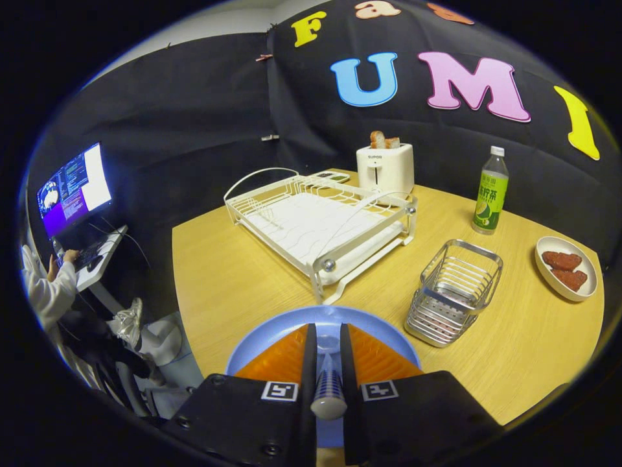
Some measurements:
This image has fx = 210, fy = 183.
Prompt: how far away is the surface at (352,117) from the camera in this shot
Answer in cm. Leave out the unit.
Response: 73.7

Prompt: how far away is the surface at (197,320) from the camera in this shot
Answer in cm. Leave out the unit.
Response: 27.5

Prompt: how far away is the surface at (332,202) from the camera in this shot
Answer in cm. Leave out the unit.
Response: 56.7

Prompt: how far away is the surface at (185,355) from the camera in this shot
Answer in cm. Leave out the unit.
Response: 90.4

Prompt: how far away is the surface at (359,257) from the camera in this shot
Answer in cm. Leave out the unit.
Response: 32.0

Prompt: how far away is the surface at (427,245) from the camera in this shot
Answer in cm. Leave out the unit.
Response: 34.4

